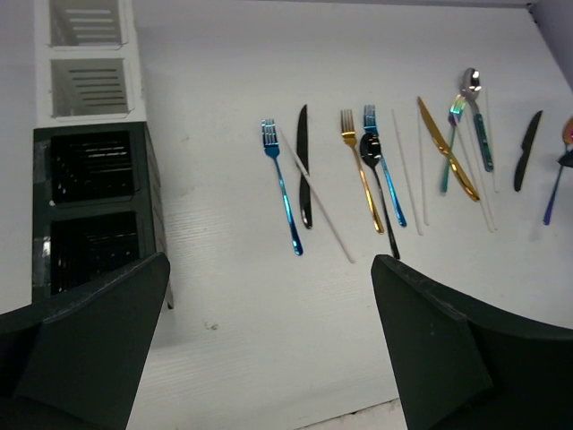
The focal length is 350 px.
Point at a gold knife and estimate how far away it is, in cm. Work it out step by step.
Position in the image: (464, 181)
Endpoints: (418, 104), (476, 201)
Span in the image = √((476 − 418)² + (201 − 104)²) = 113 px
True span ≈ 19.8 cm
Depth = focal length × true span ÷ span in the image = 350 × 19.8 ÷ 113 = 61.3 cm
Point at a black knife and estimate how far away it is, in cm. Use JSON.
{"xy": [532, 130], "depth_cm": 65.7}
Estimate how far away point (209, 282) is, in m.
0.46
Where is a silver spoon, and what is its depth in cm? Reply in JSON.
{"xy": [470, 87], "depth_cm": 64.5}
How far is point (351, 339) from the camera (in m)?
0.47
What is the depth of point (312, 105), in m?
0.58
